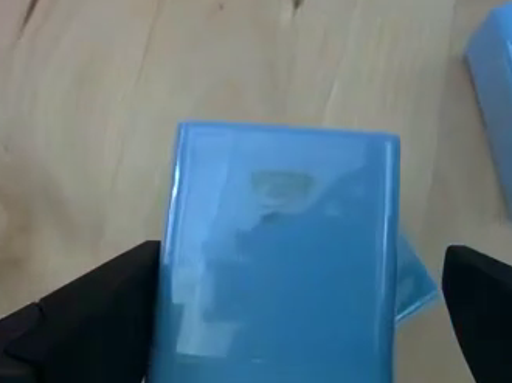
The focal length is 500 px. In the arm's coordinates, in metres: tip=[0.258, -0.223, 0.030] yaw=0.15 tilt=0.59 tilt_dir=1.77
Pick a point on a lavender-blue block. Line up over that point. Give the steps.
Lavender-blue block: pixel (275, 279)
Spot straight below the gripper: (302, 264)
Error right in the picture ≈ -0.007 m
Error up in the picture ≈ -0.004 m
Picture right, in the arm's axes = (cos(yaw), sin(yaw)) = (cos(0.15), sin(0.15)) = (0.989, 0.149)
Picture up, in the arm's axes = (-sin(yaw), cos(yaw)) = (-0.149, 0.989)
Move = error right * picture right + error up * picture up = -0.007 * (0.989, 0.149) + (-0.004) * (-0.149, 0.989) = (-0.006, -0.005) m
Target = tip + move = (0.258, -0.223) + (-0.006, -0.005) = (0.252, -0.228) m
Distance to move = sqrt((-0.006)^2 + (-0.005)^2) = 0.008 m
Lined up before the move (within 0.02 m)? 0.008 < 0.02, so yes
